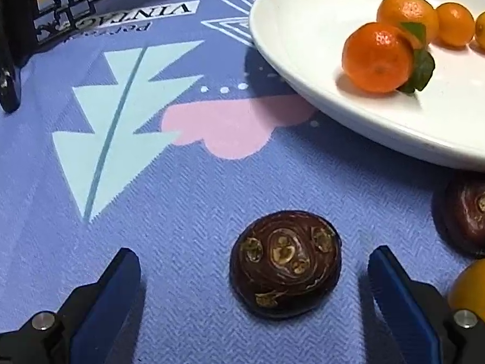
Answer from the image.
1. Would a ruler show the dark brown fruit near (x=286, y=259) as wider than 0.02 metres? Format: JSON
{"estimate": true}
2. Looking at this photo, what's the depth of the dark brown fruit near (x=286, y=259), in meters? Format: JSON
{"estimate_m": 0.11}
